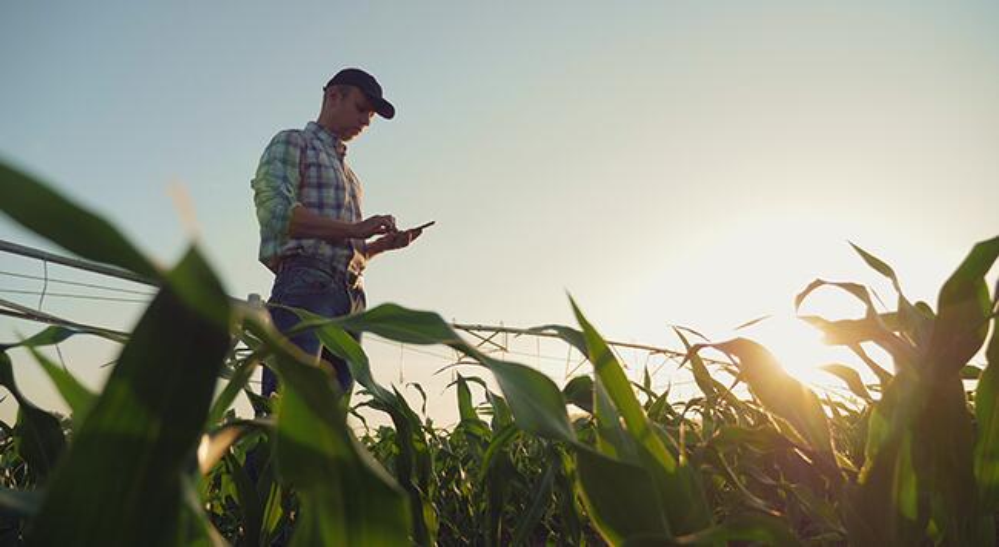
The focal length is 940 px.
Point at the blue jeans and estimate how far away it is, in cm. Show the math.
Location: (315, 300)
Opposite edges: (272, 392), (315, 258)
Span in the image = √((315 - 272)² + (392 - 258)²) = 141 px
Real span ≈ 51.0 cm
Distance = focal length · real span / span in the image = 940 · 51.0 / 141 = 340.0 cm
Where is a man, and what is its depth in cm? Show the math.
Location: (321, 215)
Opposite edges: (269, 394), (340, 71)
Span in the image = √((340 - 269)² + (394 - 71)²) = 331 px
Real span ≈ 123.1 cm
Distance = focal length · real span / span in the image = 940 · 123.1 / 331 = 349.6 cm
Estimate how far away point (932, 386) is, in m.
1.337
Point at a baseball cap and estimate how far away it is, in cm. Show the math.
Location: (365, 88)
Opposite edges: (337, 72), (394, 111)
Span in the image = √((394 - 337)² + (111 - 72)²) = 69 px
Real span ≈ 29.1 cm
Distance = focal length · real span / span in the image = 940 · 29.1 / 69 = 396.4 cm
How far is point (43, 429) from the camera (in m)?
1.421
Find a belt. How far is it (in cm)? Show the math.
Location: (321, 268)
Opposite edges: (280, 258), (363, 280)
Span in the image = √((363 - 280)² + (280 - 258)²) = 86 px
Real span ≈ 32.7 cm
Distance = focal length · real span / span in the image = 940 · 32.7 / 86 = 357.4 cm
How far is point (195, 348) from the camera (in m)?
1.115
